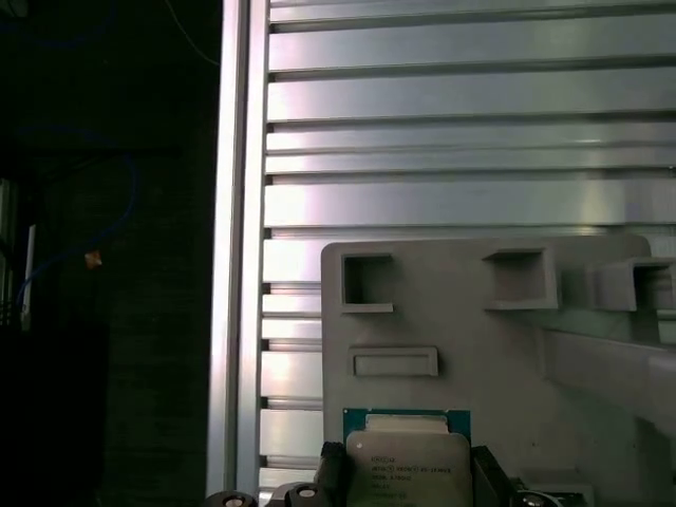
The depth of the point at (536, 97) is 0.30 m.
The point at (527, 218) sits 0.29 m from the camera.
Of the point at (493, 322) and the point at (127, 31), the one farther from the camera is the point at (127, 31).
The distance from the camera to the point at (495, 308) comes out to 0.28 m.
